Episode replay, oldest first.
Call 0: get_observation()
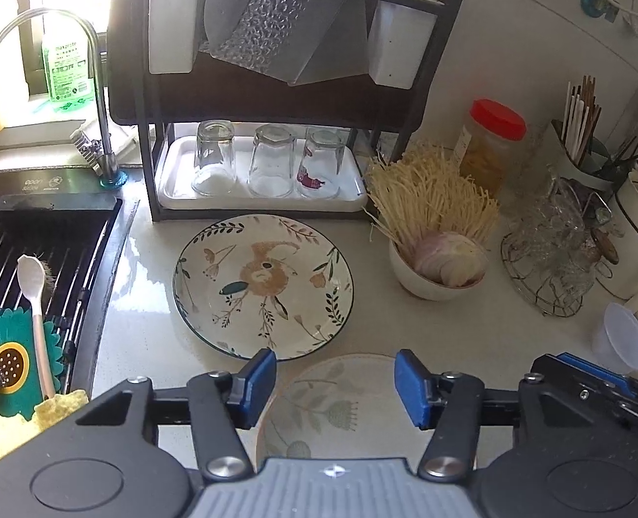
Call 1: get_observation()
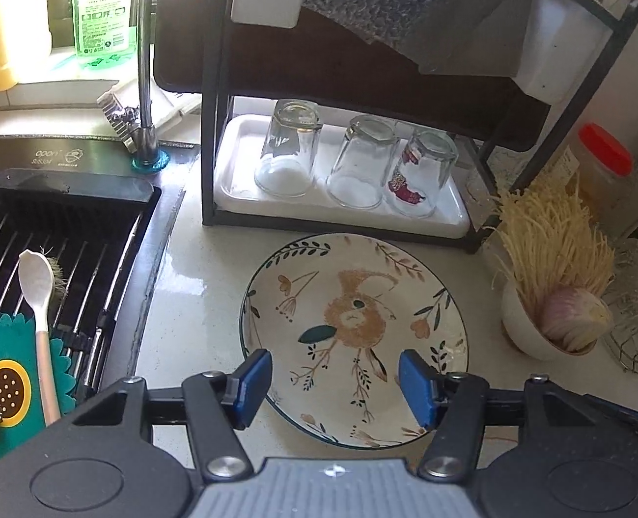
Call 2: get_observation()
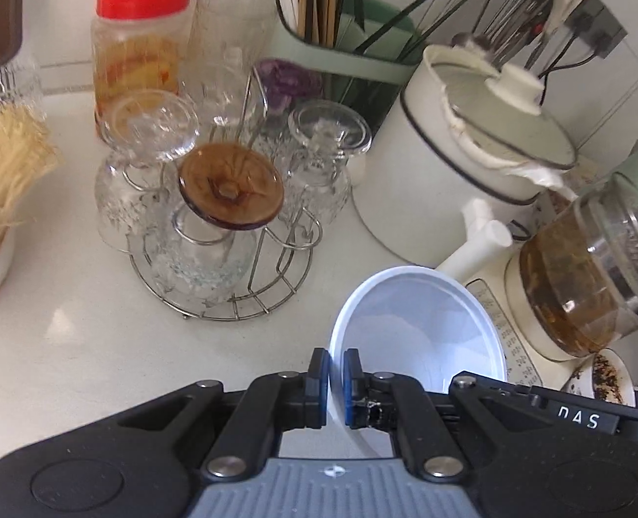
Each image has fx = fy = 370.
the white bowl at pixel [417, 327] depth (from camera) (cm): 21.2
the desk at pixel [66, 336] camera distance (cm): 23.1
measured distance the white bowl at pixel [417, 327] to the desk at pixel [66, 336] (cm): 25.6
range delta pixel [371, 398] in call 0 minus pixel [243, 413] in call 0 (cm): 22.6
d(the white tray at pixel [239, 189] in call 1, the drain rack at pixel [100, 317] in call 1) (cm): 18.2
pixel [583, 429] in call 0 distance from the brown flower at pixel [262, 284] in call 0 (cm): 35.1
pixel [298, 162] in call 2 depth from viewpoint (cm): 26.1
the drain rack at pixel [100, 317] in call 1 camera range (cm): 26.8
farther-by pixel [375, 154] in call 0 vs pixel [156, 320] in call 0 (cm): 13.4
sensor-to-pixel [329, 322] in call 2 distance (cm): 31.8
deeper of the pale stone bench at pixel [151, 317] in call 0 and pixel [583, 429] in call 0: pale stone bench at pixel [151, 317] in call 0
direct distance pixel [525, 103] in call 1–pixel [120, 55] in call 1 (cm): 50.8
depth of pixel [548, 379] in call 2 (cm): 32.4
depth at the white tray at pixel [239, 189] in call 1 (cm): 36.1
